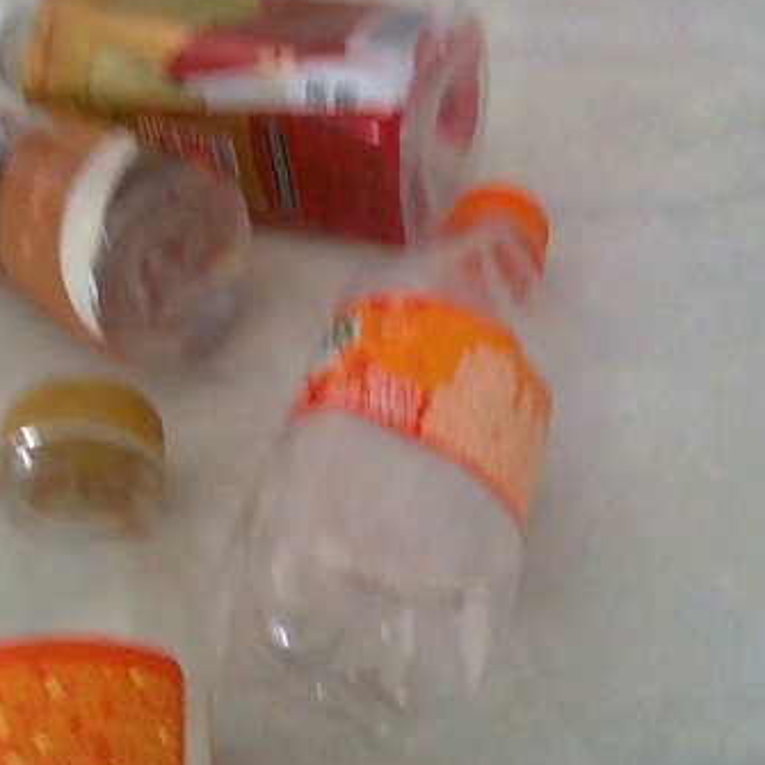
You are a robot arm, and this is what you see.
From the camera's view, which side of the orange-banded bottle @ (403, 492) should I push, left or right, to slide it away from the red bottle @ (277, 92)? left
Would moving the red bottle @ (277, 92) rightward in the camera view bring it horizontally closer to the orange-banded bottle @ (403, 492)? yes
